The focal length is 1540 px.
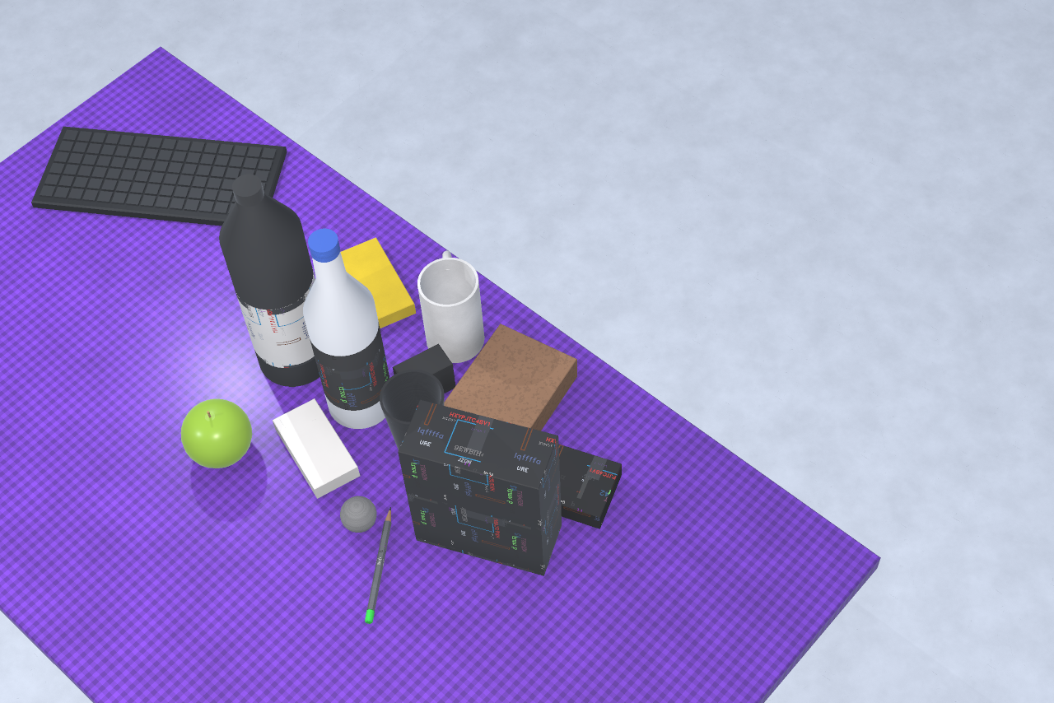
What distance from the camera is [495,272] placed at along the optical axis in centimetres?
263.4

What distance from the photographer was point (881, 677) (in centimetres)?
220.6

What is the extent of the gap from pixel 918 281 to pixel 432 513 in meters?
1.270

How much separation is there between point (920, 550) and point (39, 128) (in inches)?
68.50

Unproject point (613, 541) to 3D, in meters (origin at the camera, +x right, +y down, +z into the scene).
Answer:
(0.093, 0.206, 1.673)

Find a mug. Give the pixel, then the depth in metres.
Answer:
(453, 319), 1.737 metres

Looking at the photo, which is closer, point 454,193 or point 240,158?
point 240,158

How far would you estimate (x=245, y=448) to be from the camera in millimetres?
1716

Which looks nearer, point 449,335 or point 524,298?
point 449,335

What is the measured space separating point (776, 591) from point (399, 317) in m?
0.551

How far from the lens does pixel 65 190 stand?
195.7 cm

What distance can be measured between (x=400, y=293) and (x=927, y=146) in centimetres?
129.4

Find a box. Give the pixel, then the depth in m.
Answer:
(515, 380), 1.747 m

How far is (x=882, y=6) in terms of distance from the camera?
116.36 inches

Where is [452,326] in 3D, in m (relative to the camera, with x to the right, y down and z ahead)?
(-0.084, -0.028, 1.747)

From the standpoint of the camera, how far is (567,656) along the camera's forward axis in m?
1.601

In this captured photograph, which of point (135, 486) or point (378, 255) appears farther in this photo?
point (378, 255)

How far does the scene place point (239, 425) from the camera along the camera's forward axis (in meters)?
1.702

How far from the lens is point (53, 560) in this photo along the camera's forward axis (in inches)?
66.33
